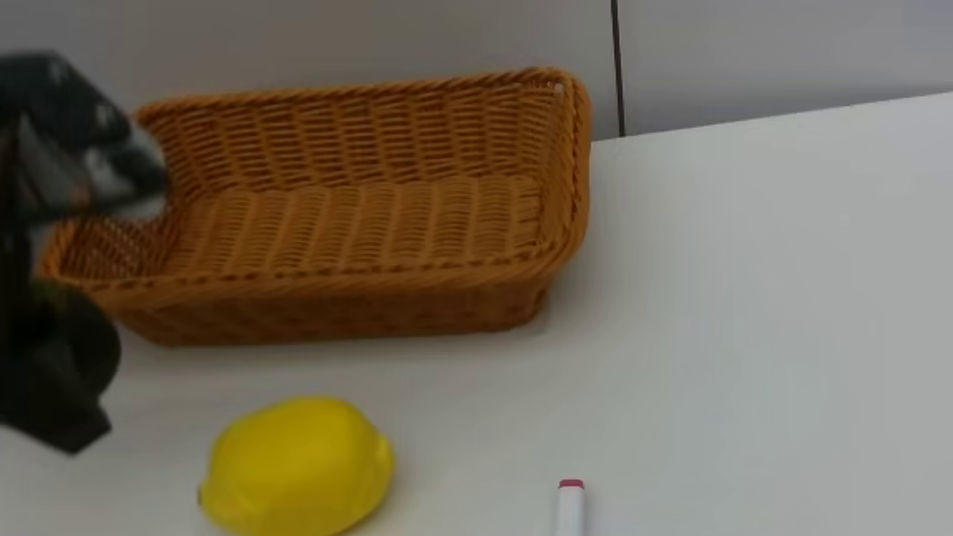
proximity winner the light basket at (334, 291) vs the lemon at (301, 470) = the lemon
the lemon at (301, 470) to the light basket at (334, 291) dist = 111 millimeters
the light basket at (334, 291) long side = 304 millimeters
